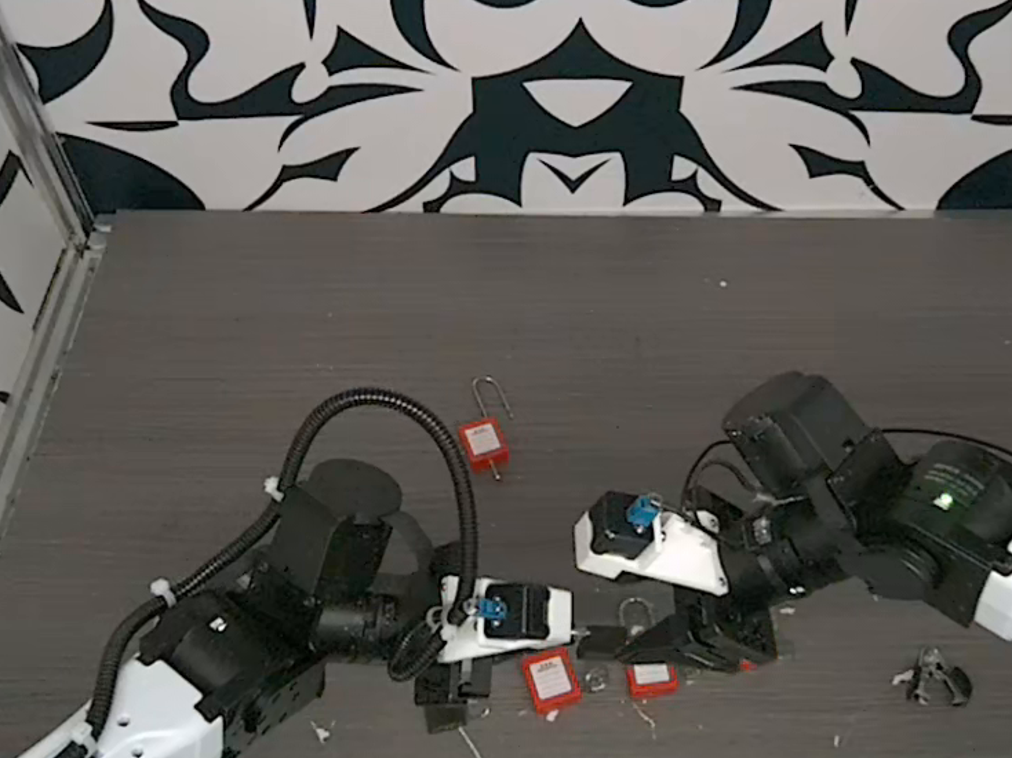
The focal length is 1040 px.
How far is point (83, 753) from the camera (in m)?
0.499
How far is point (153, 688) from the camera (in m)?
0.541
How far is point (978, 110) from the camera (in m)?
1.191
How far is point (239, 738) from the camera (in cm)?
56.7
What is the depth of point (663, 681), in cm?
86.8
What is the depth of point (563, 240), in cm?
125.9
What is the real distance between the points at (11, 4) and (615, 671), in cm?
88.3
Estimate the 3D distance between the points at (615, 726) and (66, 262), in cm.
86.0
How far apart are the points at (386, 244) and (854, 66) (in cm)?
57.4
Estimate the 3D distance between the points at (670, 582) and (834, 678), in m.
0.351
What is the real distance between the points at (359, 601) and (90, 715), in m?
0.169
